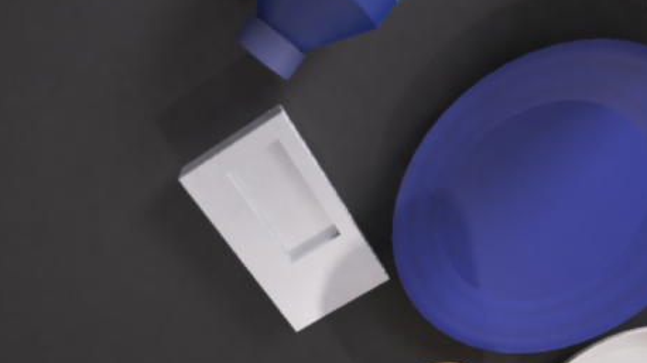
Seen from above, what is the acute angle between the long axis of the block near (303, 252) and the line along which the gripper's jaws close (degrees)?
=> 56
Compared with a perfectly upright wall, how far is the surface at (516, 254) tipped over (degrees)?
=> 90
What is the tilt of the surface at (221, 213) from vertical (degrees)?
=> 90
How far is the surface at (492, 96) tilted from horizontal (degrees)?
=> 23
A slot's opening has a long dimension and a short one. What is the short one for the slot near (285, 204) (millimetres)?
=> 32
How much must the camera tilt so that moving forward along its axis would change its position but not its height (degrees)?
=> 69
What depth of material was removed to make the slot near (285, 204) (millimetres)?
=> 4
